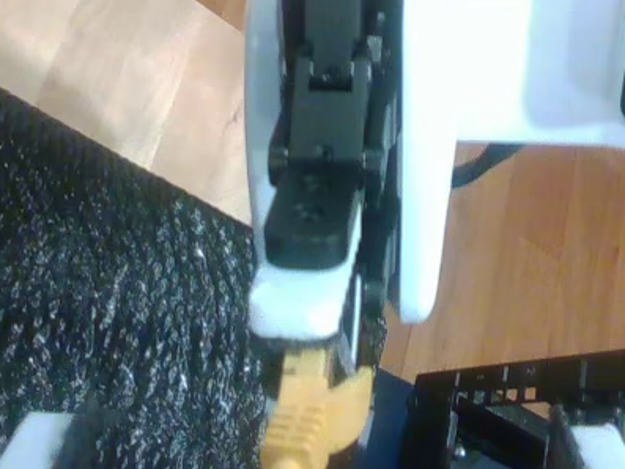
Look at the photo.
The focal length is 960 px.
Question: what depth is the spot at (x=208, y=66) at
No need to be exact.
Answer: Looks like 0.7 m.

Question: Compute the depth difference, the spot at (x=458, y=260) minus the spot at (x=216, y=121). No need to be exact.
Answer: Estimated 1.5 m.

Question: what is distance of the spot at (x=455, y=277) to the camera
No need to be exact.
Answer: Looks like 2.1 m.

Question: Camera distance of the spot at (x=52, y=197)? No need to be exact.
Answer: The spot at (x=52, y=197) sits about 0.5 m away.

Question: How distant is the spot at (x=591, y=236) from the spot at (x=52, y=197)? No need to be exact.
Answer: Somewhere around 2.2 m.

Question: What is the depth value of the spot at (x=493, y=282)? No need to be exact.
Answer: It's roughly 2.2 m from the lens.

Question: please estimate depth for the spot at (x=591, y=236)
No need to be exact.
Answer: It's 2.5 m away.

